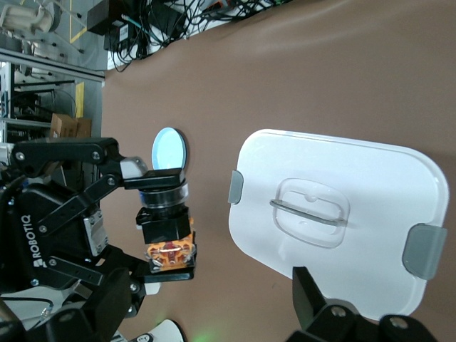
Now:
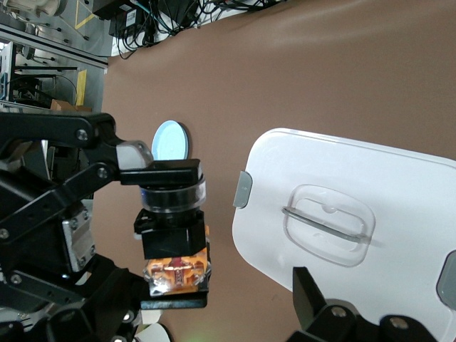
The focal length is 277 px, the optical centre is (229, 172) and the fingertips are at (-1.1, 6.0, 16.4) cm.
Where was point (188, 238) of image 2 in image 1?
[176, 227]
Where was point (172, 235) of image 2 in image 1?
[164, 225]
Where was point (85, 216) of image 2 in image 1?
[99, 215]
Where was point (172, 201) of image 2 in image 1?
[162, 200]
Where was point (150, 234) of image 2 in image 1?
[148, 224]
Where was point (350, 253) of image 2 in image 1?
[331, 236]
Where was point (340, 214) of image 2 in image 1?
[320, 203]
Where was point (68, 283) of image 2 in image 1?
[90, 264]
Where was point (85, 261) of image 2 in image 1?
[101, 248]
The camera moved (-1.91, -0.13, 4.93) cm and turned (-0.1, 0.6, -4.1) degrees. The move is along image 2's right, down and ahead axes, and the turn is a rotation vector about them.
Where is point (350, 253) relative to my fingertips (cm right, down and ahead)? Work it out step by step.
Same point in image 1: (331, 236)
Lens distortion: small
Corrected for the turn = (331, 236) rotated by (0.1, -0.6, 4.1) degrees = (323, 242)
Disparity in x = 323 - 350 = -27 px
Pixels from centre = 323 - 229 = 94 px
Depth = (focal length × move right - pixels from centre × move ahead) / disparity = (277 × (-1.91) - 94 × 4.93) / (-27) = (-529.07 - 463.42) / (-27) = -992.49 / (-27) = 36.8 cm
Right of the camera ≈ 16.2 cm
Down from the camera ≈ 10.9 cm
Offset = (right, down, depth) - fingertips = (16.2, 10.9, 36.8) - (-1.1, 6.0, 16.4) = (17.3, 4.9, 20.4) cm
If I closed now, would that point be between the fingertips? no
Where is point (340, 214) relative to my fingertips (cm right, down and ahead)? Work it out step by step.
Same point in image 1: (320, 203)
Lens distortion: small
Corrected for the turn = (320, 203) rotated by (0.1, -0.6, 4.1) degrees = (314, 209)
Disparity in x = 314 - 340 = -26 px
Pixels from centre = 314 - 229 = 85 px
Depth = (focal length × move right - pixels from centre × move ahead) / disparity = (277 × (-1.91) - 85 × 4.93) / (-26) = (-529.07 - 419.05) / (-26) = -948.12 / (-26) = 36.5 cm
Right of the camera ≈ 14.7 cm
Down from the camera ≈ 5.7 cm
Offset = (right, down, depth) - fingertips = (14.7, 5.7, 36.5) - (-1.1, 6.0, 16.4) = (15.8, -0.3, 20.1) cm
If I closed now, would that point be between the fingertips? no
